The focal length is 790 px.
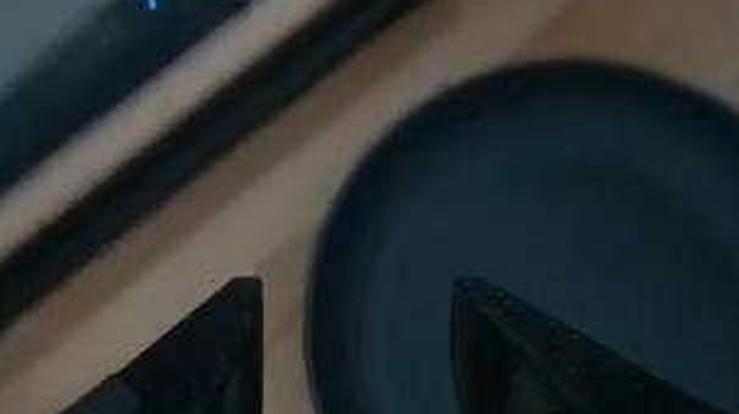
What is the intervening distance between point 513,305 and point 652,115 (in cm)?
23.5

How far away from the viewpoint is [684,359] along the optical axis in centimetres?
30.4

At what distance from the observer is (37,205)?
0.28 metres

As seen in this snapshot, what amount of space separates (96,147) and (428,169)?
126 millimetres

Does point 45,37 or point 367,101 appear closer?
point 367,101

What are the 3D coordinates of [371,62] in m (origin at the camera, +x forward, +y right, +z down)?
(0.321, 0.000, -0.059)

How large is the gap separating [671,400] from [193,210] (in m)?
0.24

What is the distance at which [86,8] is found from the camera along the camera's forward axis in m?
1.15

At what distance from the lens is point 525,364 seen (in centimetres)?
8.3

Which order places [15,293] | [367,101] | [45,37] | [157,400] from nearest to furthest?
[157,400] → [15,293] → [367,101] → [45,37]

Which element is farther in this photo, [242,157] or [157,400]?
[242,157]

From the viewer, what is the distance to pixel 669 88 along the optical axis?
30.3 centimetres

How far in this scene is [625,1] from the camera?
0.34m

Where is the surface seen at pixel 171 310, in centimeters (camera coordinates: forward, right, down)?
(29.0, -7.4, 3.9)

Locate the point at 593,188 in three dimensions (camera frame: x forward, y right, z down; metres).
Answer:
(0.311, 0.085, -0.007)

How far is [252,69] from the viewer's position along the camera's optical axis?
30.4 centimetres

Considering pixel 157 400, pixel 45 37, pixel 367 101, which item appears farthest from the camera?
pixel 45 37

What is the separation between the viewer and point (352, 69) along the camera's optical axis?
0.32m

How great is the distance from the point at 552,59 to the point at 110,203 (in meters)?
0.17

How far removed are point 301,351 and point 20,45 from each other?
39.98 inches

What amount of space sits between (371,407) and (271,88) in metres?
0.13

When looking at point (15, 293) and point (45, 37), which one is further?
point (45, 37)

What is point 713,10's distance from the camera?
0.34m
